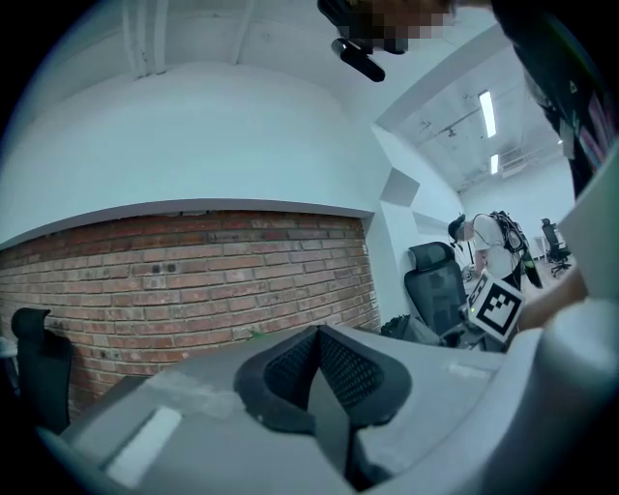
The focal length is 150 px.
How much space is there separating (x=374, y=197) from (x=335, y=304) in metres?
0.678

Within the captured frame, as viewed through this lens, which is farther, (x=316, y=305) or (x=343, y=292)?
(x=343, y=292)

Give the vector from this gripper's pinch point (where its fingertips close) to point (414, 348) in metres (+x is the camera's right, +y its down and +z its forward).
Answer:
(0.045, -0.002, -0.052)

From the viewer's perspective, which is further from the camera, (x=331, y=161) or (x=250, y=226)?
(x=331, y=161)

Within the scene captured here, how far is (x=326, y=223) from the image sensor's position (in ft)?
2.740

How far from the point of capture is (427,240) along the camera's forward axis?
4.374 ft

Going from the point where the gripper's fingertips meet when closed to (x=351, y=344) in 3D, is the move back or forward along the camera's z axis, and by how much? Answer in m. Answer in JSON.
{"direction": "back", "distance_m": 0.034}

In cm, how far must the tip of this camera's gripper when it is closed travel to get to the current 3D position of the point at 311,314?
61.8

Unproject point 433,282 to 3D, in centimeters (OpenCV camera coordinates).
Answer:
(70.3, 18.9, 69.3)

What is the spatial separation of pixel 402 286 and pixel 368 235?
0.381 meters

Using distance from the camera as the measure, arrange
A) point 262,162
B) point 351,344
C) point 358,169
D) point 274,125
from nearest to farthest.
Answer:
point 351,344 → point 262,162 → point 274,125 → point 358,169

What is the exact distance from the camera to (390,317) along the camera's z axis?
0.800m

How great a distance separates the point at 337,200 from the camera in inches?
29.02

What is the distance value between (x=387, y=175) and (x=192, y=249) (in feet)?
3.453

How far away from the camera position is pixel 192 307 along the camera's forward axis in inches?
17.87

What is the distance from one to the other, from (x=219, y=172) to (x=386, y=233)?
89.7 cm

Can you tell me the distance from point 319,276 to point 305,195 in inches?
15.78

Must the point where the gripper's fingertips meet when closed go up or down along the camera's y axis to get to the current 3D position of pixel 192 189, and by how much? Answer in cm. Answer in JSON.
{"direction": "up", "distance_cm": 27.6}

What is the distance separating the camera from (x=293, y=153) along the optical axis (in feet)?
2.217

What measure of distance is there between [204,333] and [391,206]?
119.9 centimetres

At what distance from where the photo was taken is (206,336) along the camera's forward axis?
17.65 inches

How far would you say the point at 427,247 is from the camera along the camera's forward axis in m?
0.763

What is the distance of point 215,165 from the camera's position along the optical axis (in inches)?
18.91

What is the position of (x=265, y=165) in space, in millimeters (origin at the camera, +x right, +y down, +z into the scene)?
(-210, -380, 585)

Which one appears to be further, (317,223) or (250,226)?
(317,223)

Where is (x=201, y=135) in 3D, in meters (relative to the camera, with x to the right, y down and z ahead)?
(-0.505, -0.523, 0.467)

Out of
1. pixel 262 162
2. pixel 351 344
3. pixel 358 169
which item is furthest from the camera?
pixel 358 169
